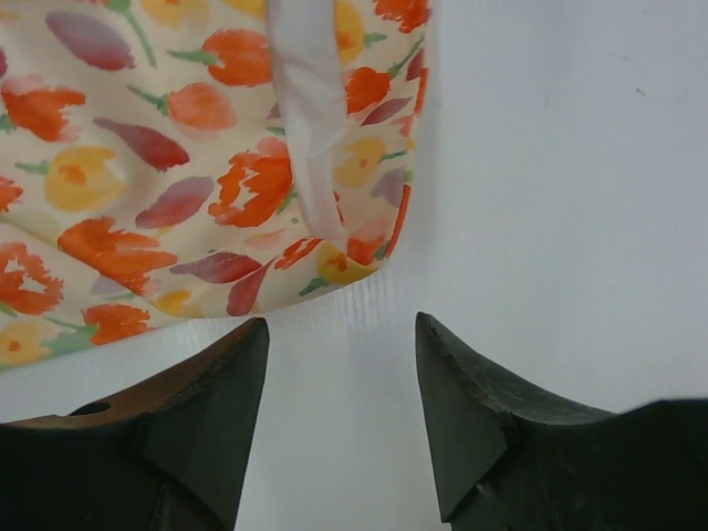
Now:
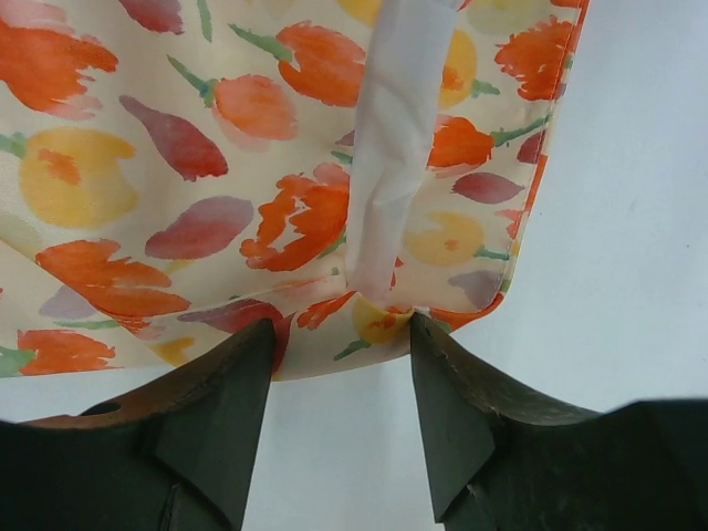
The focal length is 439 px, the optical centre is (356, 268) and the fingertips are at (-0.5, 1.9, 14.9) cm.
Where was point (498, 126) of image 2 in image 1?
[391, 62]
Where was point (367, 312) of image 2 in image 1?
[328, 252]
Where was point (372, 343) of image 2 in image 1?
[329, 280]
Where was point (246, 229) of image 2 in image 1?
[210, 196]
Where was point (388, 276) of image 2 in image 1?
[335, 211]
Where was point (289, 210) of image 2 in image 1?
[241, 177]
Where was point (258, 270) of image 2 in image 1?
[227, 226]
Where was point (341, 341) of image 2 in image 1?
[304, 279]
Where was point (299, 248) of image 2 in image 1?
[256, 205]
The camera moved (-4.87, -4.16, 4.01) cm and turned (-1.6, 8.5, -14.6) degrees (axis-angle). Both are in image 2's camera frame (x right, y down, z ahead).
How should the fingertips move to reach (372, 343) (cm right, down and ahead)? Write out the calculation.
Same point in image 1: (329, 280)
Lens distortion: small
Without the rotation = (329, 280) rotated by (1.6, -8.5, 14.6) degrees = (263, 252)
Shift in x = 263 - 372 = -109 px
Pixels from centre = 263 - 356 = -93 px
Depth = (focal length * move right - pixels from centre * move ahead) / shift = (439 * (-4.87) - (-93) * 4.01) / (-109) = (-2137.93 - (-372.93)) / (-109) = -1765 / (-109) = 16.2 cm
Right of the camera = (x - centre x) * depth / focal length = (372 - 356) * 16.2 / 439 = 0.6 cm
Down from the camera = (y - centre y) * depth / focal length = (343 - 268) * 16.2 / 439 = 2.8 cm
Offset = (right, down, depth) - fingertips = (0.6, 2.8, 16.2) - (-0.5, 1.9, 14.9) = (1.1, 0.9, 1.3) cm
Is that point where the fingertips would close? maybe
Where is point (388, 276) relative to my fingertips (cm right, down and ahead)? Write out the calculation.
Same point in image 1: (335, 211)
Lens distortion: small
Without the rotation = (335, 211) rotated by (1.6, -8.5, 14.6) degrees = (286, 186)
Shift in x = 286 - 388 = -102 px
Pixels from centre = 286 - 356 = -70 px
Depth = (focal length * move right - pixels from centre * move ahead) / shift = (439 * (-4.87) - (-70) * 4.01) / (-102) = (-2137.93 - (-280.7)) / (-102) = -1857.23 / (-102) = 18.2 cm
Right of the camera = (x - centre x) * depth / focal length = (388 - 356) * 18.2 / 439 = 1.3 cm
Down from the camera = (y - centre y) * depth / focal length = (276 - 268) * 18.2 / 439 = 0.3 cm
Offset = (right, down, depth) - fingertips = (1.3, 0.3, 18.2) - (-0.5, 1.9, 14.9) = (1.8, -1.6, 3.3) cm
Is that point where the fingertips would close? no
